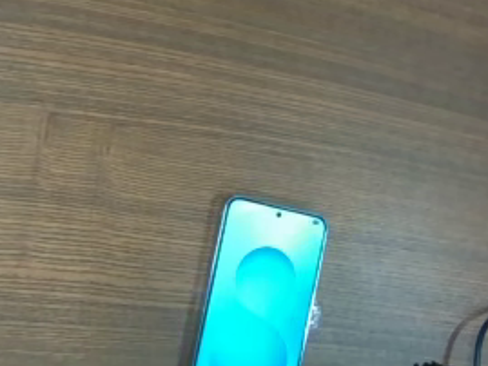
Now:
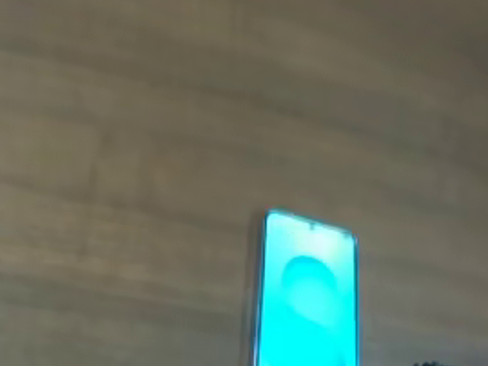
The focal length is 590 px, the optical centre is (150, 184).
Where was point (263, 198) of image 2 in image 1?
[230, 175]
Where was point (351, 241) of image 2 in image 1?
[320, 227]
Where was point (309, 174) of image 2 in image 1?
[290, 143]
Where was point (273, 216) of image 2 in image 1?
[236, 203]
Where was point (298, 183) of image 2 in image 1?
[274, 156]
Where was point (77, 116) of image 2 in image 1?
[18, 94]
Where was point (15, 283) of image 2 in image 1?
out of view
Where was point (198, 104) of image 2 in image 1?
[167, 63]
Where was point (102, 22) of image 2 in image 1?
out of view
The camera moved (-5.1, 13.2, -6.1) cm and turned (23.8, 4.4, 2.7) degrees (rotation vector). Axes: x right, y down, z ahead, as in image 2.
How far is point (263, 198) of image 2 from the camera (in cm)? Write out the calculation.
Match in image 1: (230, 175)
Lens distortion: small
Corrected for the turn = (230, 175) rotated by (-23.8, -4.4, -2.7) degrees = (194, 429)
Disparity in y = 429 - 198 = 231 px
Pixels from centre = 429 - 184 = 245 px
Depth = (focal length × move down - pixels from centre × move ahead) / disparity = (590 × 13.2 - 245 × (-6.1)) / 231 = (7788 - (-1494.5)) / 231 = 9282.5 / 231 = 40.2 cm
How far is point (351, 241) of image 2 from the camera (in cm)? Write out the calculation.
Match in image 1: (320, 227)
Lens distortion: small
Corrected for the turn = (320, 227) rotated by (-23.8, -4.4, -2.7) degrees = (297, 485)
Disparity in y = 485 - 241 = 244 px
Pixels from centre = 485 - 184 = 301 px
Depth = (focal length × move down - pixels from centre × move ahead) / disparity = (590 × 13.2 - 301 × (-6.1)) / 244 = (7788 - (-1836.1)) / 244 = 9624.1 / 244 = 39.4 cm
